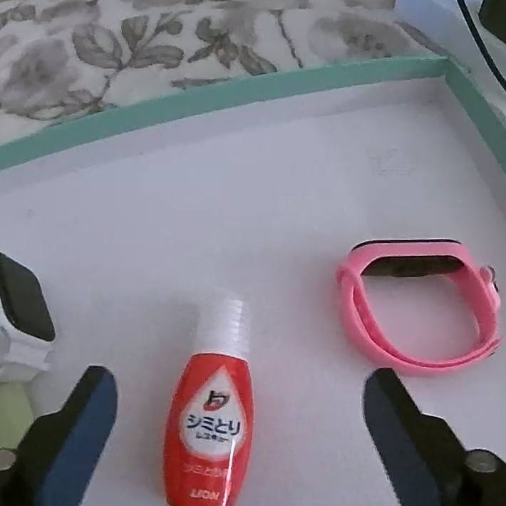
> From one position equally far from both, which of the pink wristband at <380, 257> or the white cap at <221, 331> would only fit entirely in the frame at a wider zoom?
the pink wristband
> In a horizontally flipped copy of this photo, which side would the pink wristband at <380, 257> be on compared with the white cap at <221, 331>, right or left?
left
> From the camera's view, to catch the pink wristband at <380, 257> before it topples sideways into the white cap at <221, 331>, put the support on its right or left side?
left
